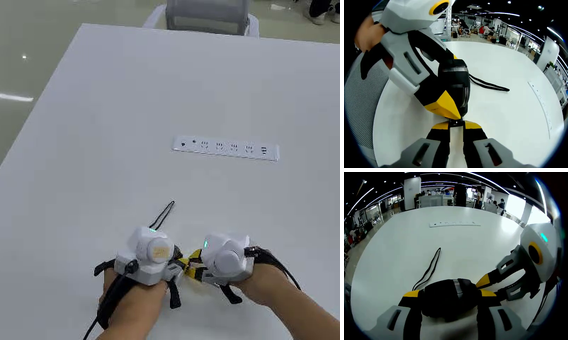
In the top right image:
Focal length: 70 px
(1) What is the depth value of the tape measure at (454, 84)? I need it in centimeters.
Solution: Roughly 8.7cm from the viewpoint.
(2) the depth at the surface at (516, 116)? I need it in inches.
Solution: The depth is 5.0in.
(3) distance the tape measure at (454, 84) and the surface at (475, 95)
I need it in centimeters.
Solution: That's roughly 9.3cm.
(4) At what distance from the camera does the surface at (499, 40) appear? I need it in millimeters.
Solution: Close to 3304mm.
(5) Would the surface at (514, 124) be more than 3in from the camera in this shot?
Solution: yes
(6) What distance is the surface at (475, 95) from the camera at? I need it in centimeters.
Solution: Roughly 16.6cm from the viewpoint.
